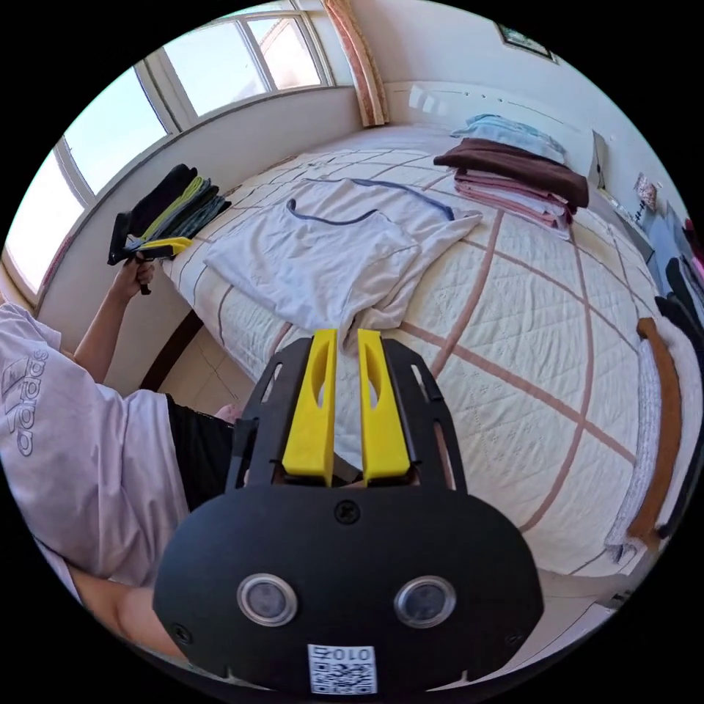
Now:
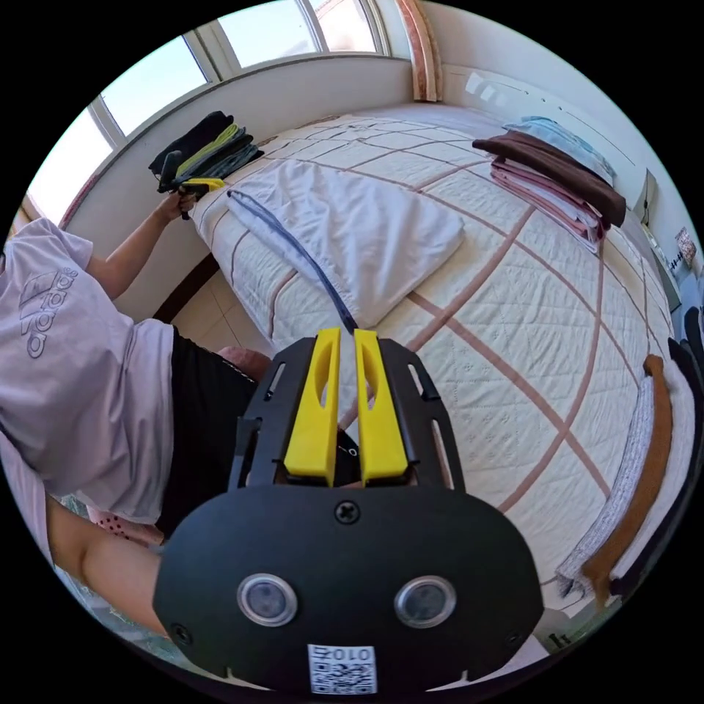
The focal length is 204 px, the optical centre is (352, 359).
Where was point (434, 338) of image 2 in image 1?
[445, 369]
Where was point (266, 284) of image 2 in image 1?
[261, 341]
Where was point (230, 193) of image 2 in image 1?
[205, 248]
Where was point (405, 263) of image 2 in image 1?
[400, 299]
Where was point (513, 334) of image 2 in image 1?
[516, 346]
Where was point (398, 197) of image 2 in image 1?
[375, 231]
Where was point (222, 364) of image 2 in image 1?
[227, 429]
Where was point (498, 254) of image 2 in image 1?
[483, 270]
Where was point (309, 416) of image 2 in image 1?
moved
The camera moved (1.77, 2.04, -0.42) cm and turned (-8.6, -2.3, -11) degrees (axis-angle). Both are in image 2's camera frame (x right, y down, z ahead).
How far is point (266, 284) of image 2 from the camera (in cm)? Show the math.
Match in image 1: (261, 341)
Lens distortion: too large to triangulate
Estimated depth ≈ 26.8 cm
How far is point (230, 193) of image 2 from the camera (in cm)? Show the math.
Match in image 1: (205, 248)
Lens distortion: too large to triangulate
Estimated depth ≈ 40.3 cm
